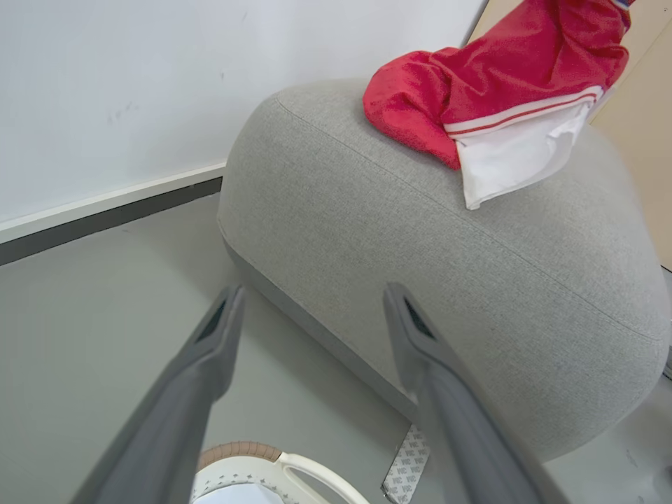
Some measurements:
From where this photo was taken, how far away is the spot at pixel (164, 325)? -> 0.489 metres
hey which is further back, the sofa at (453, 279) or the spot at pixel (650, 414) -> the spot at pixel (650, 414)
i need the depth for the spot at pixel (3, 469) -> 0.296 metres
Tell me how far into the scene the spot at pixel (3, 449) sits, measured from the camera. -> 0.308 metres
